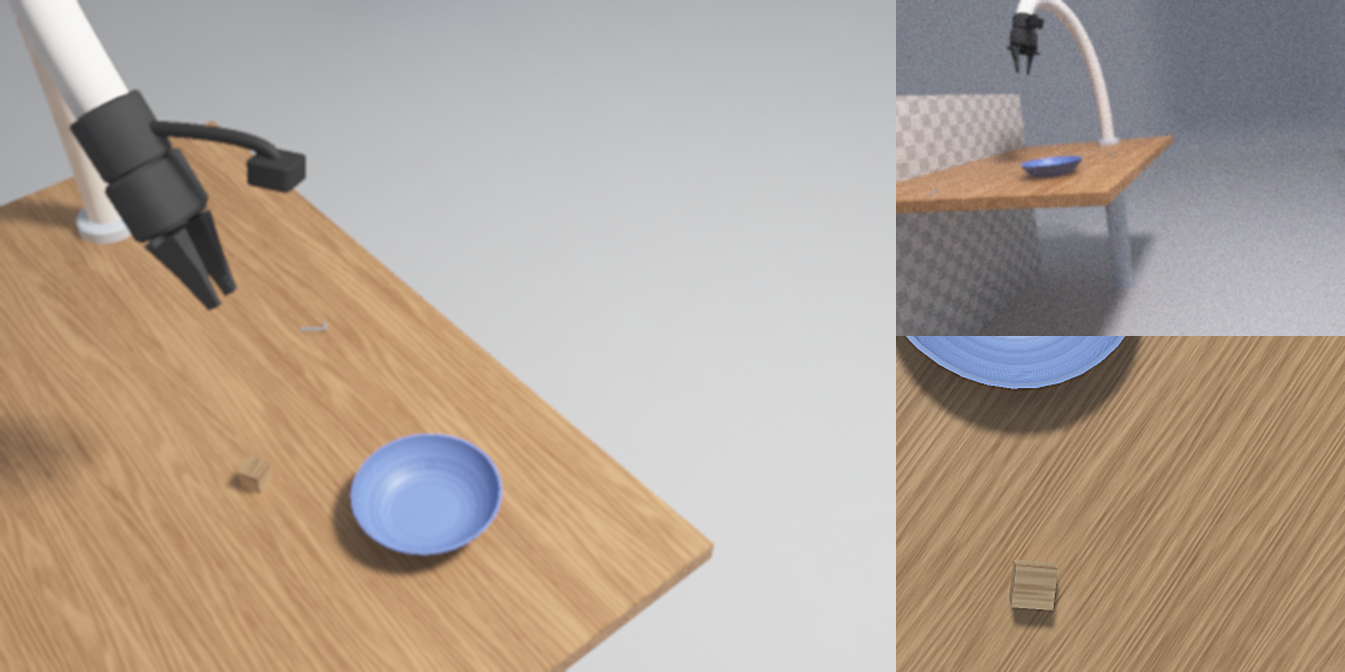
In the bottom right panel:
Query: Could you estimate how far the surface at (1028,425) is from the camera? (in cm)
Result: Around 39 centimeters.
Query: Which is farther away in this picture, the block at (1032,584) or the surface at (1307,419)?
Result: The surface at (1307,419).
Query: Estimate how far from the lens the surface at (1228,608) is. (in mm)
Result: Around 432 millimeters.
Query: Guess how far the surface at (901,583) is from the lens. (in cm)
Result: Around 38 centimeters.
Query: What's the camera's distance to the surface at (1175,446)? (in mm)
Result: Around 415 millimeters.
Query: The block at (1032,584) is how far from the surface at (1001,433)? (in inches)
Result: Around 4 inches.
